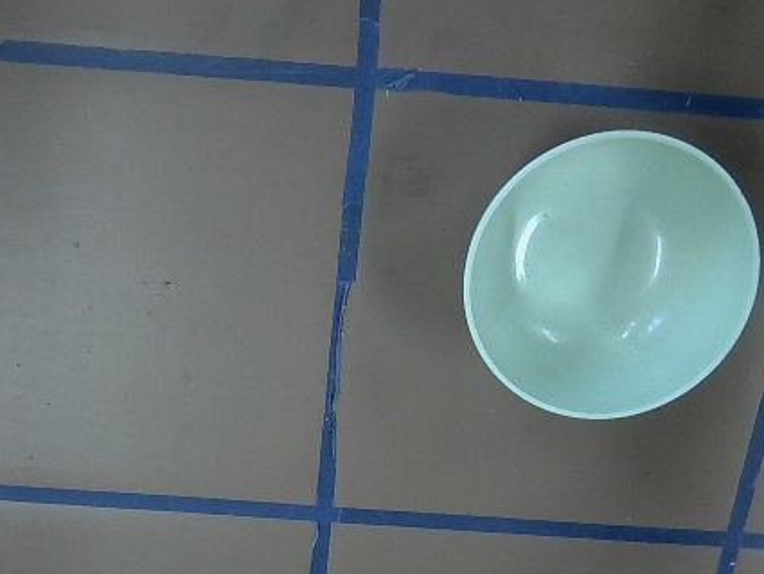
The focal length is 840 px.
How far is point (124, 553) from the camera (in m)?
0.489
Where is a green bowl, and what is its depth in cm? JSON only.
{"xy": [613, 270], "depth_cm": 43.3}
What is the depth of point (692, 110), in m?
0.414
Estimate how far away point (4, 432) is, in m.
0.466
